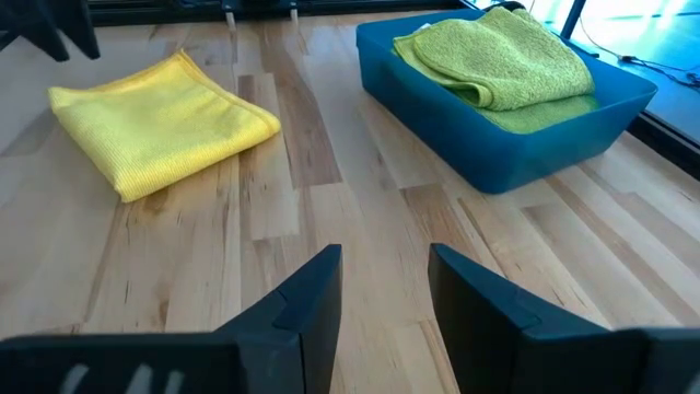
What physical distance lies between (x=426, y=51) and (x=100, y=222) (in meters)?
0.32

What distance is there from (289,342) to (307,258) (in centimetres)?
19.7

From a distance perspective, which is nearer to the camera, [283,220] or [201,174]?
[283,220]

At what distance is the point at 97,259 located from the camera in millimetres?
240

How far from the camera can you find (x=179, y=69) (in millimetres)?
402

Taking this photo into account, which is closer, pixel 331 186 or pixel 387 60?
pixel 331 186

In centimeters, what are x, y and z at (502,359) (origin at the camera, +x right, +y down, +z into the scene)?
(2.6, 2.9, 6.4)

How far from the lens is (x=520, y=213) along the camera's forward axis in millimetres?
285

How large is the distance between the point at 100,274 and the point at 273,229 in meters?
0.12

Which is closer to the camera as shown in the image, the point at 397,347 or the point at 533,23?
the point at 397,347

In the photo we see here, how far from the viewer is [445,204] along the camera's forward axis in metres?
0.29

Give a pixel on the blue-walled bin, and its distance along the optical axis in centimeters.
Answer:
(480, 143), 27.8 centimeters

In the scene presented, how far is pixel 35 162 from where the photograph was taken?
31.1cm

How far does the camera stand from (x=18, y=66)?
1.457ft

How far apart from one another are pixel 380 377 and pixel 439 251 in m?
0.12

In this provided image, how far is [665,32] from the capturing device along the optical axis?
3.10 m

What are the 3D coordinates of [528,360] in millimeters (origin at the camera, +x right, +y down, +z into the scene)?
(27, 26, 56)

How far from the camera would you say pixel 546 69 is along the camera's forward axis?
33.1cm
